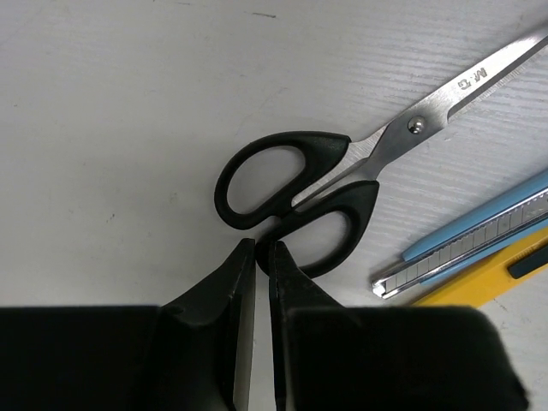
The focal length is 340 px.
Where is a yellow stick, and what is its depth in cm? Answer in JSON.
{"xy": [501, 272], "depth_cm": 13.4}
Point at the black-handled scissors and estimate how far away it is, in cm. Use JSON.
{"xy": [282, 147], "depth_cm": 14.3}
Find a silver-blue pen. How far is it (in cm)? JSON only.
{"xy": [479, 235], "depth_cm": 13.6}
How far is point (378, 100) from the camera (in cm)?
13.4
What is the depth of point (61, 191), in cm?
16.2
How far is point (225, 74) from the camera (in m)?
0.141
